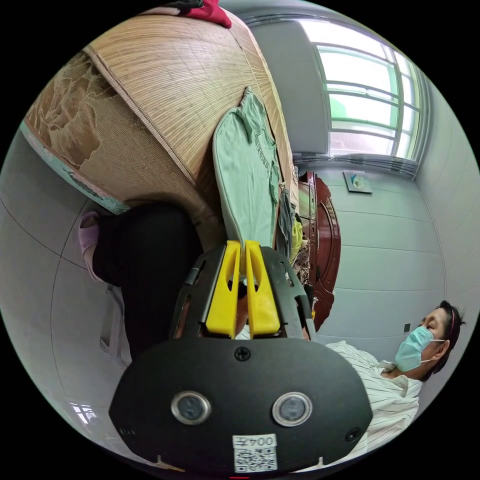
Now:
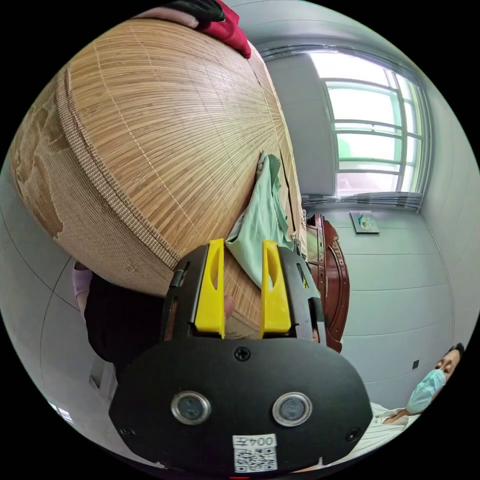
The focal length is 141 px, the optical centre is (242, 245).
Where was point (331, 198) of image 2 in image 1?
[323, 156]
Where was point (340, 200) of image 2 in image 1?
[333, 159]
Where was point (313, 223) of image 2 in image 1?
[305, 180]
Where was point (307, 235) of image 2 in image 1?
[299, 191]
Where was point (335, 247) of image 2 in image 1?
[328, 206]
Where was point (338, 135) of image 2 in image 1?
[331, 95]
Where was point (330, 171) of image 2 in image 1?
[323, 130]
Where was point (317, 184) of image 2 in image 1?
[310, 142]
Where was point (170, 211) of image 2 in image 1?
[172, 129]
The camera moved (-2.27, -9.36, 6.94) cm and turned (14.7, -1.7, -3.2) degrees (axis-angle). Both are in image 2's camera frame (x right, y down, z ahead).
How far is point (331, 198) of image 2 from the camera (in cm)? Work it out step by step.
In image 1: (323, 156)
Lens distortion: too large to triangulate
Depth ≈ 208.2 cm
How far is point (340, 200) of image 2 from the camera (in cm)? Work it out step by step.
In image 1: (333, 159)
Lens distortion: too large to triangulate
Depth ≈ 203.0 cm
